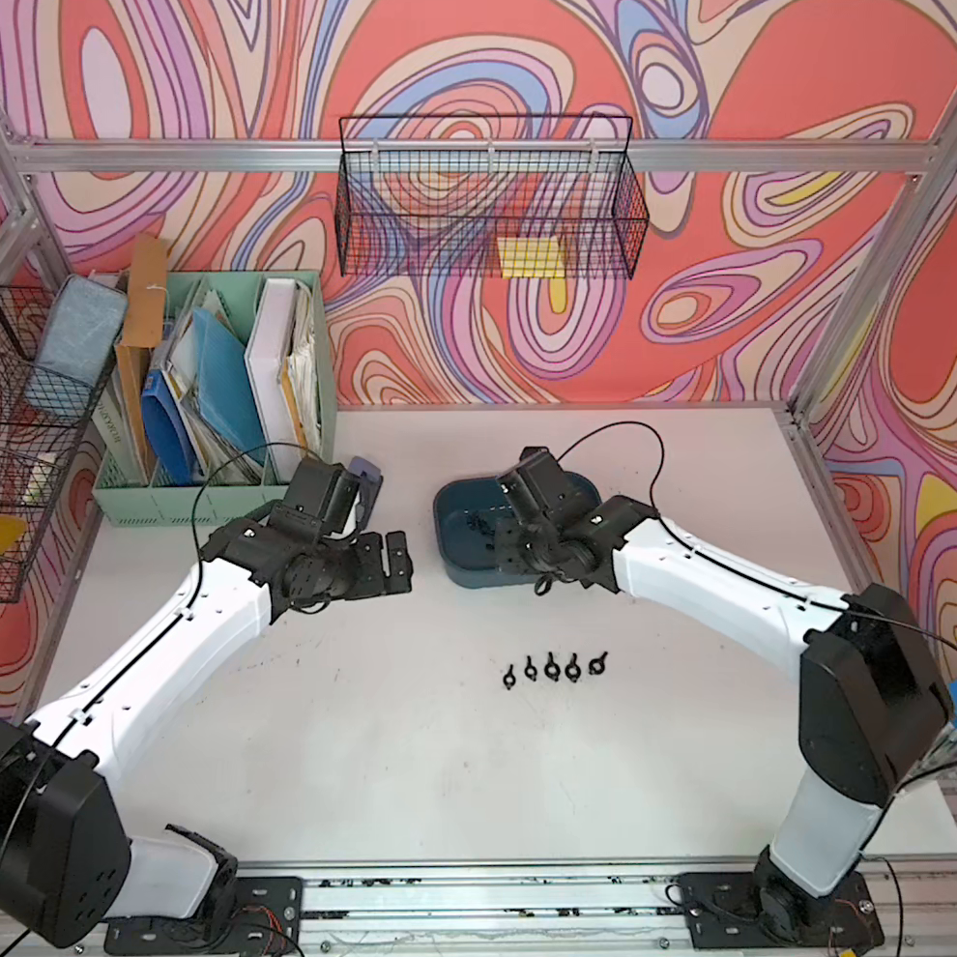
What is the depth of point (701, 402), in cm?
127.5
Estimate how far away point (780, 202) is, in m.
0.993
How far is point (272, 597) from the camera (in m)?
0.560
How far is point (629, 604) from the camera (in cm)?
99.5
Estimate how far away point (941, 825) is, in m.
0.812
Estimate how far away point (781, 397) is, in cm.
126.7
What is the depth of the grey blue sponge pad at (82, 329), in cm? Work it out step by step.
Endpoints: (59, 375), (105, 283)
Real size ≈ 11.9 cm
Size in the image = √((105 − 59)² + (375 − 283)²) = 103 px
Focal length ≈ 710 px
Distance = focal length × real size ÷ size in the image = 710 × 11.9 ÷ 103 = 82.0 cm
